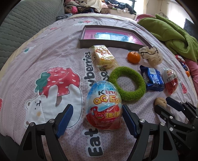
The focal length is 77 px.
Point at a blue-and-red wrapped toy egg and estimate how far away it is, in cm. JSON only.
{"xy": [104, 105], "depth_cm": 8.8}
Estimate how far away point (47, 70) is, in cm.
16.5
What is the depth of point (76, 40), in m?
0.261
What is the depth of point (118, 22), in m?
0.505
